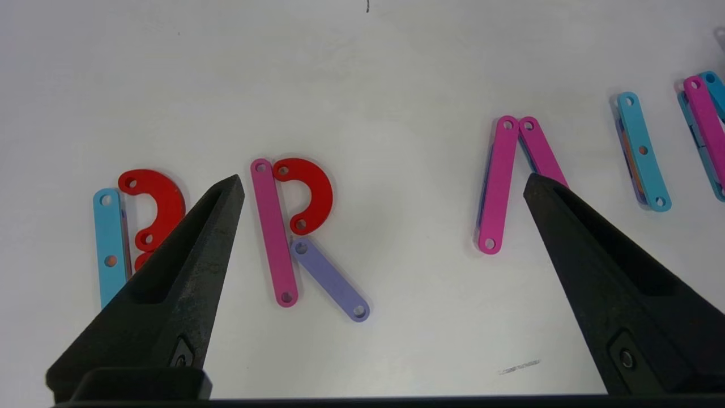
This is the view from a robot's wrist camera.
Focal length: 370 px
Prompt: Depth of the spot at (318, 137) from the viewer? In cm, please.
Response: 34.1 centimetres.

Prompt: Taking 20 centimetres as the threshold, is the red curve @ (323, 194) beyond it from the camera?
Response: Yes.

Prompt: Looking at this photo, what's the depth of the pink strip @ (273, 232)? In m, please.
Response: 0.312 metres.

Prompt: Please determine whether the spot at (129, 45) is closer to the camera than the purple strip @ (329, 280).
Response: No.

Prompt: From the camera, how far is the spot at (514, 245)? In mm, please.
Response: 329 millimetres.

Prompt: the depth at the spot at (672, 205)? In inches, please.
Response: 13.7 inches.

